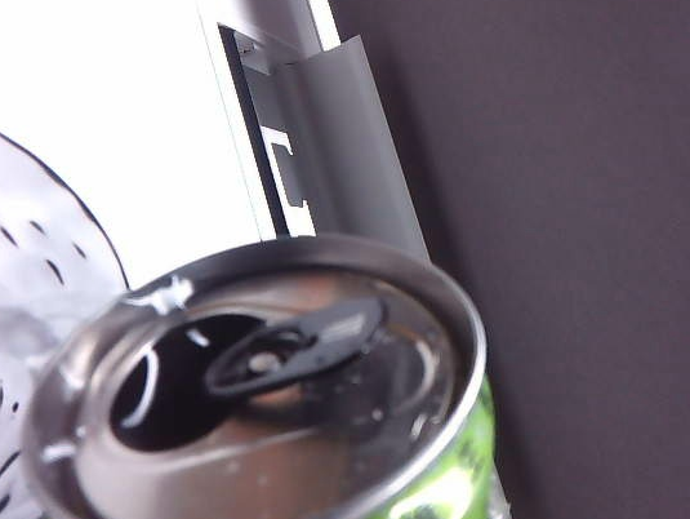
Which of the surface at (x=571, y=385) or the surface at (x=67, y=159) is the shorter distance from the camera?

surface at (x=67, y=159)

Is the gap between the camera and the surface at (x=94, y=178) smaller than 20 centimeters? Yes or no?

no

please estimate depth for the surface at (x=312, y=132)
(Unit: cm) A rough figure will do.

43

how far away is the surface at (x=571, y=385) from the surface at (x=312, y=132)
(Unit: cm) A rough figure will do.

25

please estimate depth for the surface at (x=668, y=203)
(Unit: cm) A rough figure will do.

36

